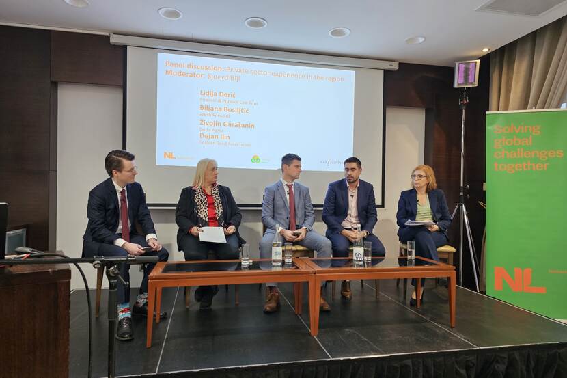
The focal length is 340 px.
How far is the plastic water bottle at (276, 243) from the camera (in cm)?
218.4
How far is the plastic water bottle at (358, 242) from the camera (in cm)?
227.5
